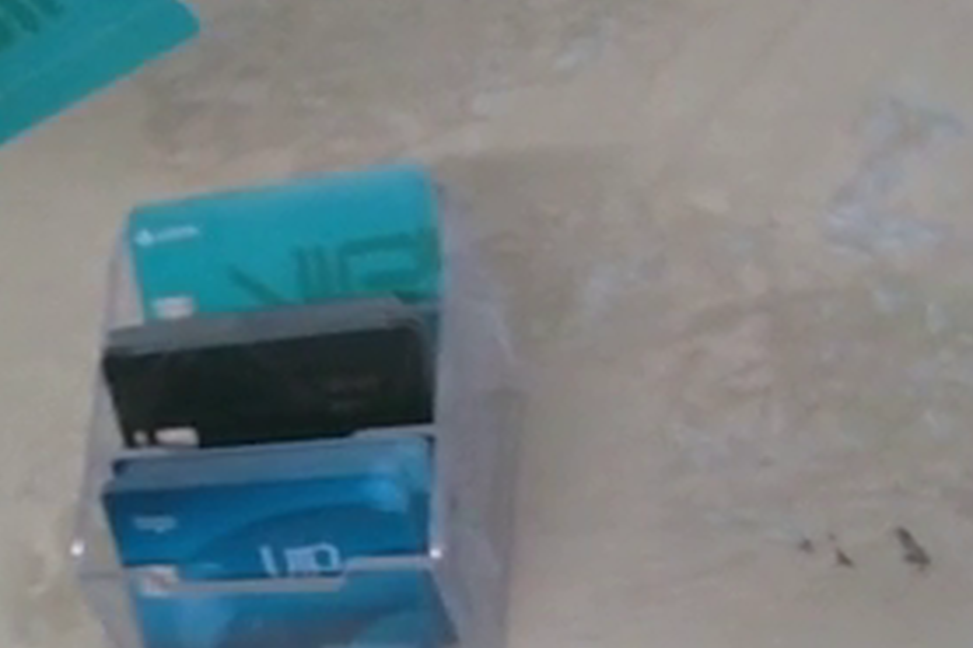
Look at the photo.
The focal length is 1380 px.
If the thin credit card seen at 358,232 is struck on the side facing away from the teal credit card seen at 29,5, which way does it get knocked from the camera's view, left or right?
Answer: left
Starting at the teal credit card seen at 29,5 and applying the offset to the thin credit card seen at 358,232 twice, on which side of the thin credit card seen at 358,232 do you land, right or left?
Answer: right
